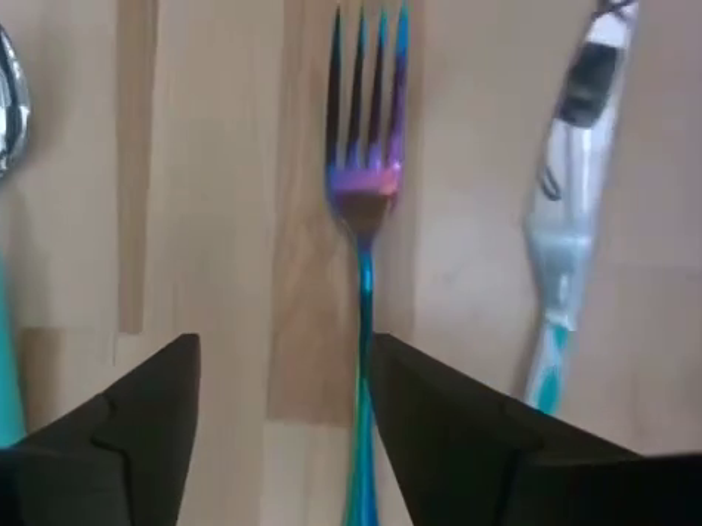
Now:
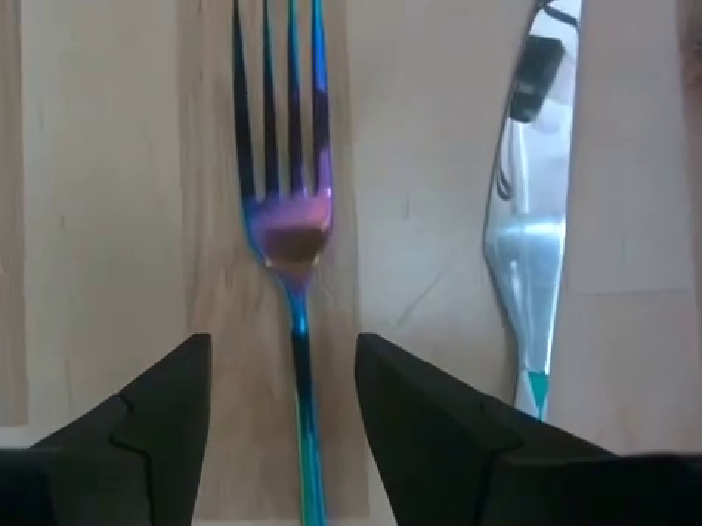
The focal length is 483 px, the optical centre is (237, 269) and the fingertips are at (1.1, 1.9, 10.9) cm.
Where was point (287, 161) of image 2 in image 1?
[366, 139]
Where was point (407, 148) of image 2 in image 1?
[467, 135]
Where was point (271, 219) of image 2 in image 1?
[348, 184]
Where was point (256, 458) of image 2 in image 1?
[319, 380]
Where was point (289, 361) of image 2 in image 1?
[354, 304]
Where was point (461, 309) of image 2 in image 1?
[500, 272]
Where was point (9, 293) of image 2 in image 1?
[135, 228]
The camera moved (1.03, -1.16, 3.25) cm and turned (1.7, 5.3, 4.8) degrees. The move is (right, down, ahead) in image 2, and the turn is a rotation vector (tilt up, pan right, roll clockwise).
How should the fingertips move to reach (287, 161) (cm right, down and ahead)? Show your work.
Same point in image 1: (366, 139)
Lens distortion: small
Corrected for the turn = (366, 139) rotated by (-1.7, -5.3, -4.8) degrees = (308, 148)
Parallax in x = 308 - 287 = 21 px
Pixels from centre = 308 - 237 = 71 px
Depth = (focal length × move right - pixels from centre × move ahead) / parallax = (483 × 1.03 - 71 × 3.25) / 21 = (497.49 - 230.75) / 21 = 266.74 / 21 = 12.7 cm
Right of the camera = (x - centre x) × depth / focal length = (287 - 237) × 12.7 / 483 = 1.3 cm
Down from the camera = (y - centre y) × depth / focal length = (161 - 269) × 12.7 / 483 = -2.8 cm
Offset = (right, down, depth) - fingertips = (1.3, -2.8, 12.7) - (1.1, 1.9, 10.9) = (0.2, -4.7, 1.8) cm
Between the fingers? no
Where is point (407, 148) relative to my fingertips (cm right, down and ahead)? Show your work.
Same point in image 1: (467, 135)
Lens distortion: small
Corrected for the turn = (467, 135) rotated by (-1.7, -5.3, -4.8) degrees = (402, 139)
Parallax in y = 139 - 148 = -9 px, too small to triangulate
Depth by eye ≈ 12.7 cm
Right of the camera = (x - centre x) × depth / focal length = (407 - 237) × 12.7 / 483 = 4.5 cm
Down from the camera = (y - centre y) × depth / focal length = (148 - 269) × 12.7 / 483 = -3.2 cm
Offset = (right, down, depth) - fingertips = (4.5, -3.2, 12.7) - (1.1, 1.9, 10.9) = (3.4, -5.1, 1.8) cm
Between the fingers? no
